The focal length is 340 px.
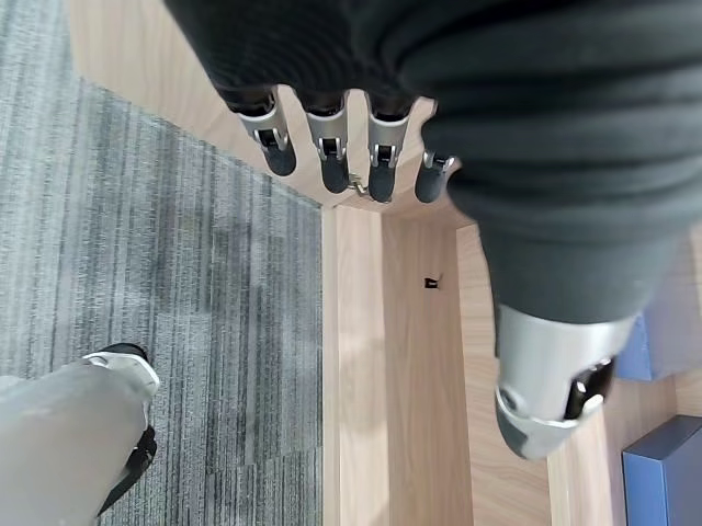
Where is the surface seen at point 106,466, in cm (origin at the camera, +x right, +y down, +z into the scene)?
(-12.3, 9.0, 16.9)

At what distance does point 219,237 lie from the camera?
1.925ft

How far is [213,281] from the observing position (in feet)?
1.877

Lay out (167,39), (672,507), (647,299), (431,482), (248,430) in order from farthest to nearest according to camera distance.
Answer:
(431,482), (248,430), (167,39), (672,507), (647,299)

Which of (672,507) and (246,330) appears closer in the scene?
(672,507)

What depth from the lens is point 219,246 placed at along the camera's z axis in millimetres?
585

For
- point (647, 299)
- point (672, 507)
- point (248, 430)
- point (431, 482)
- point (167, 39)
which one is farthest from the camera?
point (431, 482)

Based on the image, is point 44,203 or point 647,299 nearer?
point 647,299

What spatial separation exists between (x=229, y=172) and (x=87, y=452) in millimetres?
538

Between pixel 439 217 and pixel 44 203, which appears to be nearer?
pixel 44 203

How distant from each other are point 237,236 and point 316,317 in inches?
8.22

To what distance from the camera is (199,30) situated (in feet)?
0.243

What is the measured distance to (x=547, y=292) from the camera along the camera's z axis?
6.4cm

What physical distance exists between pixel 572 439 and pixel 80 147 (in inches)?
27.69

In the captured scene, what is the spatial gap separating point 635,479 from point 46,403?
0.492 meters

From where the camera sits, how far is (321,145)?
6.17 inches

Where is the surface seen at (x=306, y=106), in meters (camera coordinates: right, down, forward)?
(-0.019, -0.064, 0.127)

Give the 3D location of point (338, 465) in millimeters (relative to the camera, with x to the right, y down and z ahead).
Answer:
(-35, 314, 590)

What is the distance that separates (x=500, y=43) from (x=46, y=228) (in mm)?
604

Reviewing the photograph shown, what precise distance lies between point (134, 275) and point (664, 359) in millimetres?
679

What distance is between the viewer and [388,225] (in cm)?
71.2

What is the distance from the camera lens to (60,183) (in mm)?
478

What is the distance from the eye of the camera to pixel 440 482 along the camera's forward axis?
0.700 meters
